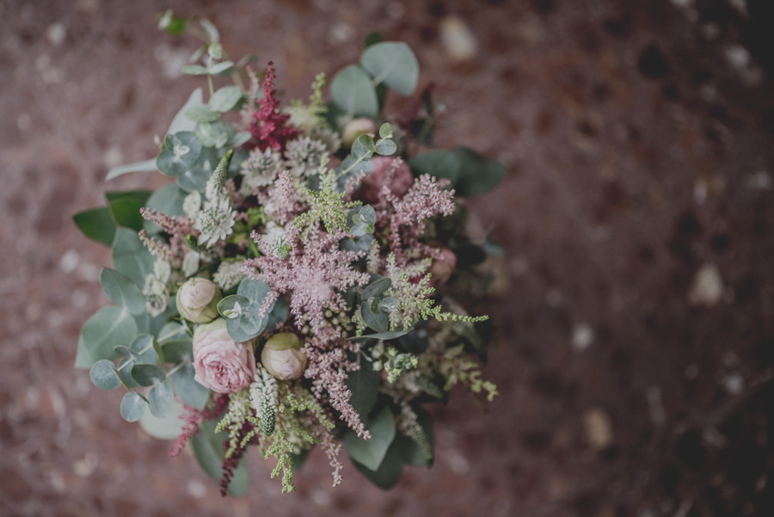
the pink rose near (x=222, y=359) depth from viewpoint (m): 0.42
farther target (the red astilbe sprig near (x=270, y=118), the sage green leaf near (x=215, y=456)): sage green leaf
the pink astilbe plume near (x=307, y=273) z distance from camera (m): 0.41
the pink astilbe plume near (x=307, y=273) - width (m): 0.08
required jaw opening for the pink rose near (x=222, y=359) (m): 0.05
the sage green leaf near (x=215, y=456) physical width (m): 0.04
point-to-point distance the pink rose near (x=222, y=359)–the pink astilbe plume near (x=307, y=273) (m): 0.08
